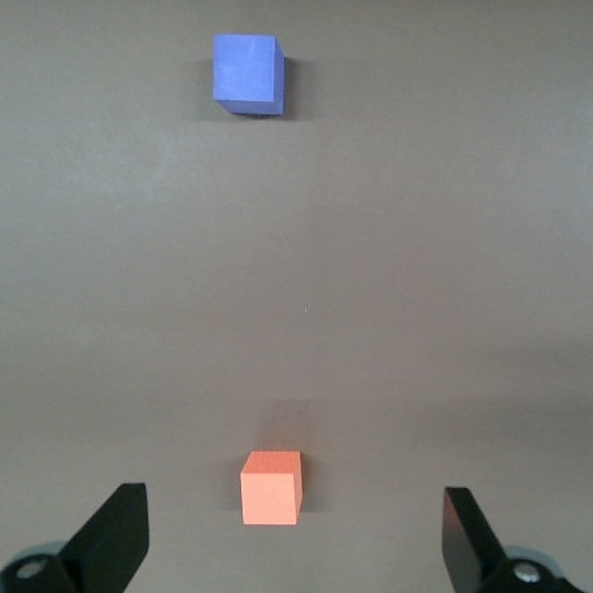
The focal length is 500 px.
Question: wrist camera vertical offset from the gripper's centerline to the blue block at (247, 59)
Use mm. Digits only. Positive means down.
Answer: -266

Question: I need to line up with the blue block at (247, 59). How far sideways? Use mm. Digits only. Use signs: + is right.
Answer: -68

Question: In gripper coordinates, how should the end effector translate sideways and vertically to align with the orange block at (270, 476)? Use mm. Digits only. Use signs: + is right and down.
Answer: (-55, 167)

